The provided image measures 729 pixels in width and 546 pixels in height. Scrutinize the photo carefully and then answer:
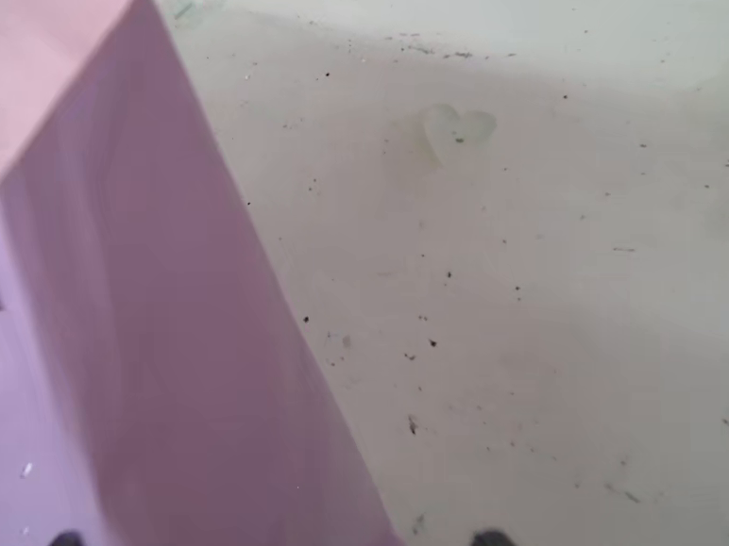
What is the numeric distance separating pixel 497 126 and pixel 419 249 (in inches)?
2.81

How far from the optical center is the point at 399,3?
0.353 m

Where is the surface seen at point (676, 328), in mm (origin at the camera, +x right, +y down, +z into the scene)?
(108, 17, 246)

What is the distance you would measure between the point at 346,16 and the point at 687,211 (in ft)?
0.647

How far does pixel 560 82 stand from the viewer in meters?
0.309

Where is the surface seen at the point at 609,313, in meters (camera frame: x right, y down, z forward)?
(0.088, 0.013, 0.251)

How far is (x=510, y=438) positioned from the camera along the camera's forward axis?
23.4 centimetres

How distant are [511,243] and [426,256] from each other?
0.034 m

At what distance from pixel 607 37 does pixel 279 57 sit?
0.168 meters

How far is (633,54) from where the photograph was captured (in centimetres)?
31.1

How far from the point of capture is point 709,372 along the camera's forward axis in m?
0.238

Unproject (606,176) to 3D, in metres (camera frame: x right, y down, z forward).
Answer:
(0.099, -0.039, 0.281)

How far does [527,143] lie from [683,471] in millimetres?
135

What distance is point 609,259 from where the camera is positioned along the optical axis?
0.262 meters

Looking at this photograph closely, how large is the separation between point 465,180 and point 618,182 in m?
0.061

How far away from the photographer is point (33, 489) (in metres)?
0.109

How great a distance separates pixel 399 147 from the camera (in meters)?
0.303

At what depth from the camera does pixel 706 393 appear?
0.235 metres
